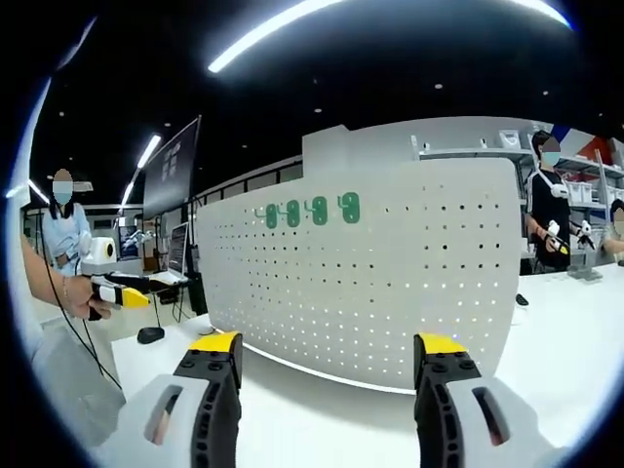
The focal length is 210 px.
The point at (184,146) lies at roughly 63 cm from the camera.
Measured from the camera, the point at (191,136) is 61 cm away.
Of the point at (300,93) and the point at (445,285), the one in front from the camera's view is the point at (445,285).
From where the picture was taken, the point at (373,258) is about 28 cm away.
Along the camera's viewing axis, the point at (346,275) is 31 cm out.
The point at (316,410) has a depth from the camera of 25 cm.
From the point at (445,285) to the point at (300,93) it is 271 cm.
